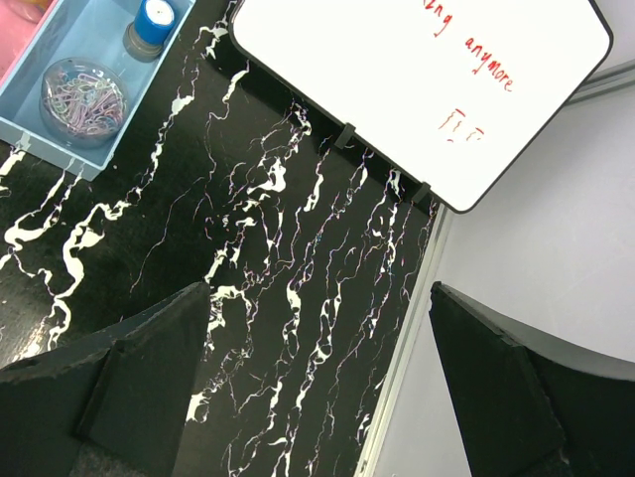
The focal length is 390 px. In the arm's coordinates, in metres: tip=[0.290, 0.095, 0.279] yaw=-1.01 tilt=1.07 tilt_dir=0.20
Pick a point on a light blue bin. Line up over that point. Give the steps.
Light blue bin: at (84, 29)
Spot straight below the gripper: (168, 285)
Gap right in the picture ≈ -0.081 m
Gap up in the picture ≈ 0.227 m
Picture right, in the arm's axes = (cos(yaw), sin(yaw)) = (cos(-1.01), sin(-1.01)) = (0.532, -0.847)
Picture up, in the arm's axes = (-sin(yaw), cos(yaw)) = (0.847, 0.532)
Move = gap right × picture right + gap up × picture up = -0.081 × (0.532, -0.847) + 0.227 × (0.847, 0.532) = (0.149, 0.189) m
Goal = tip + move = (0.290, 0.095) + (0.149, 0.189) = (0.439, 0.284) m
Distance to move = √(0.149² + 0.189²) = 0.241 m
Already lined up (within 0.02 m)? 0.241 ≥ 0.02, so no
